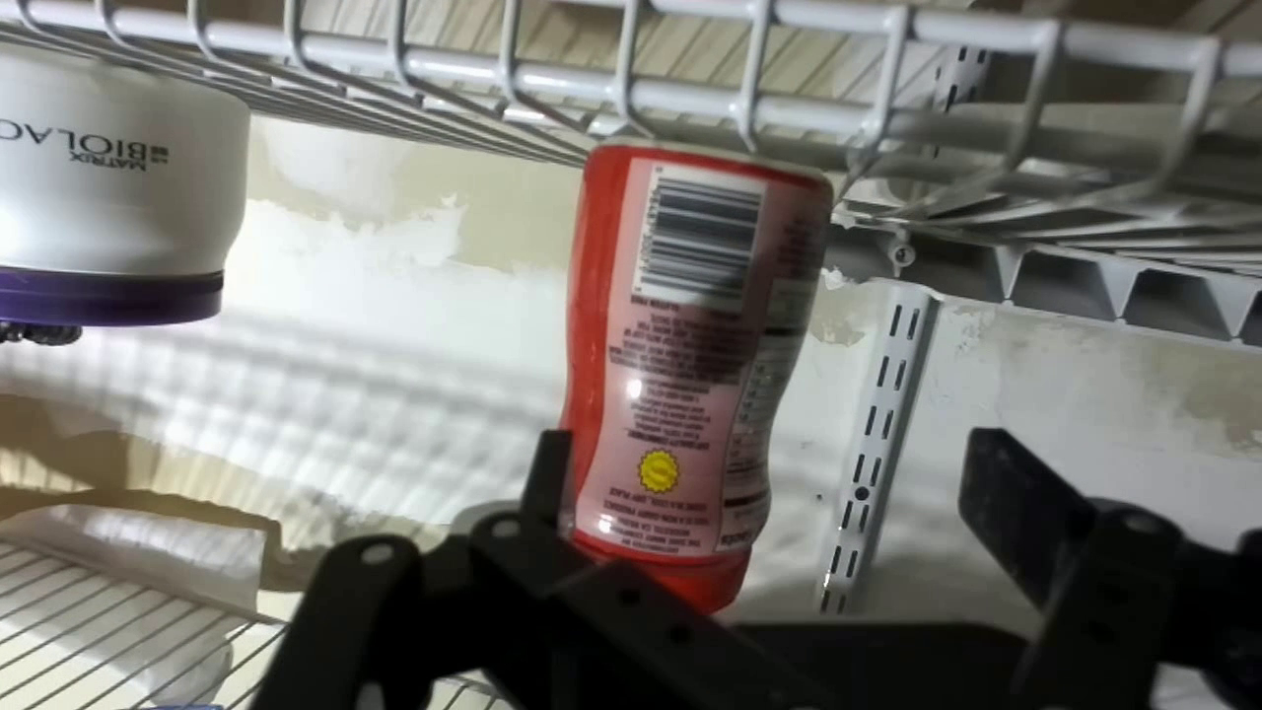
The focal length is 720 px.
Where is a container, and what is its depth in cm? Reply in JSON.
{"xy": [681, 345], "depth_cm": 18.1}
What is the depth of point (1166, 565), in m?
0.10
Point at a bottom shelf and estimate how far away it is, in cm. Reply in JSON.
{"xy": [670, 95], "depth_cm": 14.3}
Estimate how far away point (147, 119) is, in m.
0.24
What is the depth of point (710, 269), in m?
0.18
